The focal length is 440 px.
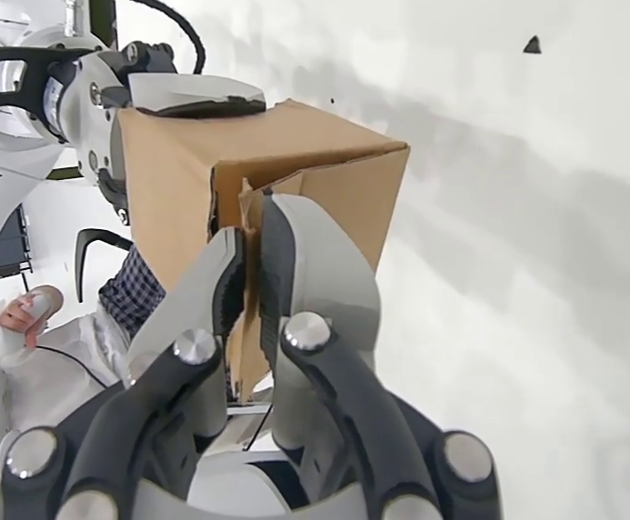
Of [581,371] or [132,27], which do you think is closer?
[581,371]

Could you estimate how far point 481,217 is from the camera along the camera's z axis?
0.232 meters

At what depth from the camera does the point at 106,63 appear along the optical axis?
20.3 cm

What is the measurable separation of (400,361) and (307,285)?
23.9 centimetres

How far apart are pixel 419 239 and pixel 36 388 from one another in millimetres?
750

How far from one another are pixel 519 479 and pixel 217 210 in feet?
0.790

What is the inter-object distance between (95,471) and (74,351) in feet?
2.815

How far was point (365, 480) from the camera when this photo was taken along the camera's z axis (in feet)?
0.213

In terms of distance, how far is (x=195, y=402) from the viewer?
0.258 ft

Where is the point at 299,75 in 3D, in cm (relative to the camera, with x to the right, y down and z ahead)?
(-1.2, -13.5, 30.4)

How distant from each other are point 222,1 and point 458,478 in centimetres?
39.3

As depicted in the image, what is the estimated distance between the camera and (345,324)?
9.0 centimetres

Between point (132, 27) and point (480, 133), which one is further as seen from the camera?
point (132, 27)

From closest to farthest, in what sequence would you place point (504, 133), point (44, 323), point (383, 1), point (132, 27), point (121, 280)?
point (504, 133) < point (383, 1) < point (132, 27) < point (44, 323) < point (121, 280)

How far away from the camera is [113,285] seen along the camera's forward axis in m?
0.870

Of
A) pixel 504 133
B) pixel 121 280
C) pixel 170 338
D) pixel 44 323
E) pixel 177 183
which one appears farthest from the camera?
pixel 121 280

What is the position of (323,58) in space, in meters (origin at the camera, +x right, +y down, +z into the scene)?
(0.005, -0.136, 0.282)

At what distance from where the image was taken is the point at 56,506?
0.201ft

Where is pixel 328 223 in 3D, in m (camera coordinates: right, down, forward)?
(0.003, -0.009, 0.105)

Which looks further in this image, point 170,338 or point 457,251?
point 457,251

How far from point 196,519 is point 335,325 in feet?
0.141

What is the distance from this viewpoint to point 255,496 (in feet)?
1.555

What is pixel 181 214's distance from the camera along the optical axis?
0.154 meters
